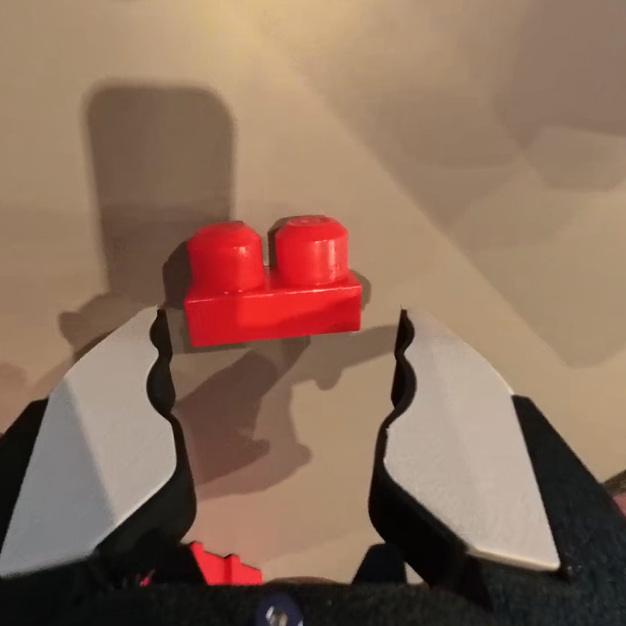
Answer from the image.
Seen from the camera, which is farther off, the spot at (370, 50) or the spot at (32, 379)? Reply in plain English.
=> The spot at (32, 379).
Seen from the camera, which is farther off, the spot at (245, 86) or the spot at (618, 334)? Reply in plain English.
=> The spot at (618, 334).
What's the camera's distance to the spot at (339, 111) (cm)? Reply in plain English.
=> It's 14.6 centimeters away.
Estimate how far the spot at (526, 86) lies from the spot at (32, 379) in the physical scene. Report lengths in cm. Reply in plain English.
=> 23.6 centimeters
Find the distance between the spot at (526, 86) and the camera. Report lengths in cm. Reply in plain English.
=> The depth is 15.3 centimeters.
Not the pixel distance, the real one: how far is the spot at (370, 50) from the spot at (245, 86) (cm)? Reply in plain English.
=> It comes to 4.3 centimeters.
